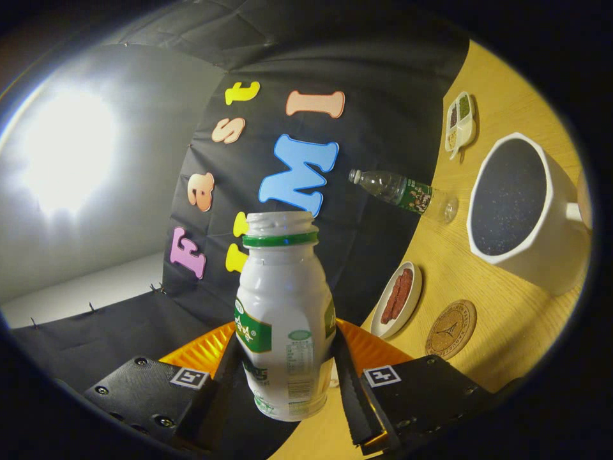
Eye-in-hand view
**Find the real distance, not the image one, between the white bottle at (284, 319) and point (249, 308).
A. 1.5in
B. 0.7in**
B.

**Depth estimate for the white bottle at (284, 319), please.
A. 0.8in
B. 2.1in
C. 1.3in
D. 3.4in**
D.

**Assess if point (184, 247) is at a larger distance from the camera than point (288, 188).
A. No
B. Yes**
B.

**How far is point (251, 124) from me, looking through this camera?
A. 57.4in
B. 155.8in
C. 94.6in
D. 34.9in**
D.

